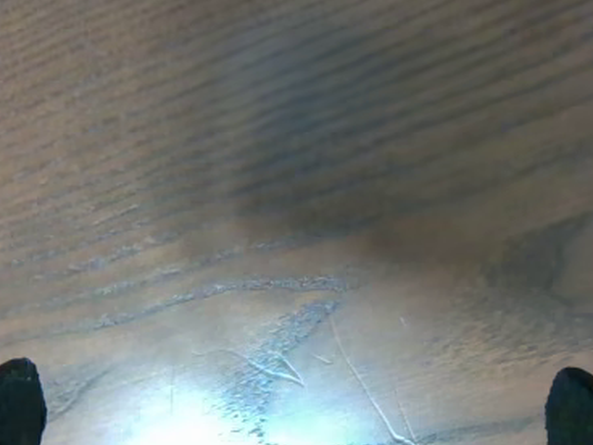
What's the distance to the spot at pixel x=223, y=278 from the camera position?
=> Around 16.5 centimetres
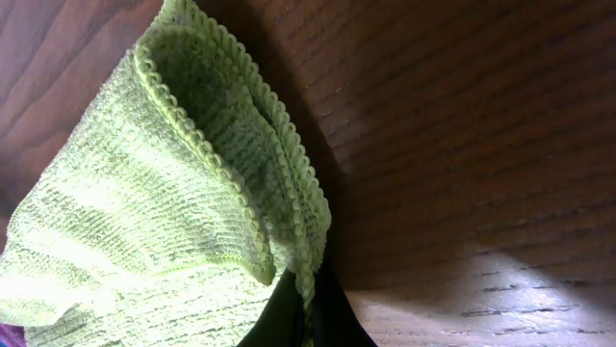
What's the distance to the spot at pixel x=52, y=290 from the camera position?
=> Around 17.6 centimetres
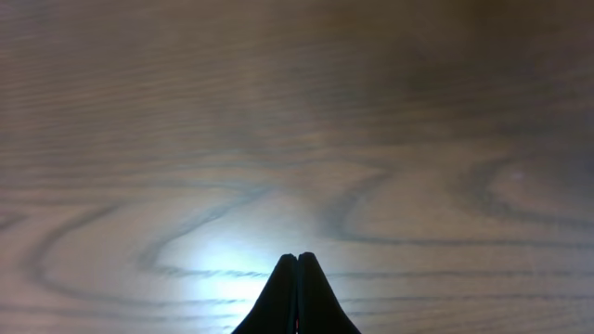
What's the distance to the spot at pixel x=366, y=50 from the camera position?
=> Around 19.9 centimetres
